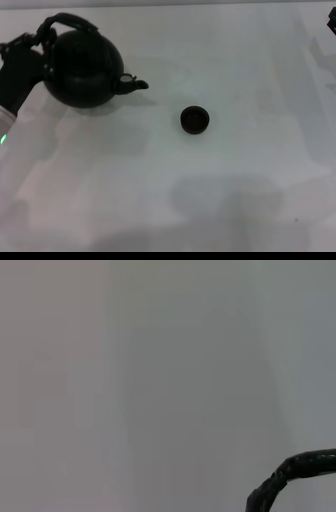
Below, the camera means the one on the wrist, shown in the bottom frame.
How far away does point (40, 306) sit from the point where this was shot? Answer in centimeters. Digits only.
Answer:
29.8
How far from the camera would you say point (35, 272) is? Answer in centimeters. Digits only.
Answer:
29.8
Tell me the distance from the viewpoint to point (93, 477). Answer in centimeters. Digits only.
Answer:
31.3
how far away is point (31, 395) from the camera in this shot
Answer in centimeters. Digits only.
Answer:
30.3
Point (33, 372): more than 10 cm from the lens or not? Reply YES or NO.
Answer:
YES
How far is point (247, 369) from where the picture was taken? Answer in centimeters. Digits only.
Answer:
34.6
